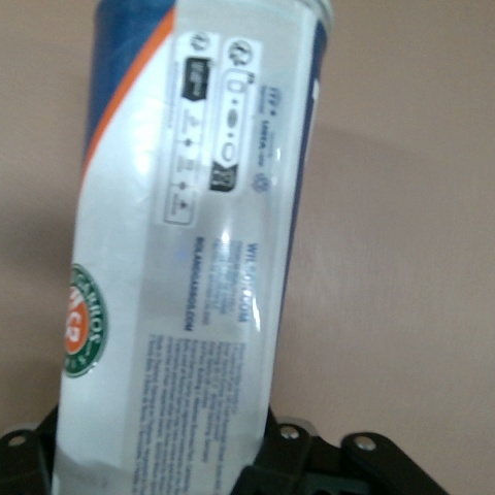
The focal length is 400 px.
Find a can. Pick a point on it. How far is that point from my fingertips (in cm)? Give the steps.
Where the fingertips would meet: pixel (166, 394), depth ≈ 16.4 cm
Can: pixel (190, 259), depth ≈ 9.5 cm
Ahead = object depth - fingertip depth = 9.5 - 16.4 = -6.9 cm
Right of the fingertips ≈ 1.0 cm
Down from the fingertips ≈ -5.7 cm
Distance = sqrt(ahead^2 + right^2 + down^2) = sqrt((-6.9)^2 + 1.0^2 + (-5.7)^2) = 9.0 cm
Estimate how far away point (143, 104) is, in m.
0.093
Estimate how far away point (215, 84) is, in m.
0.093
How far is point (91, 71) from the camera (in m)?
0.099
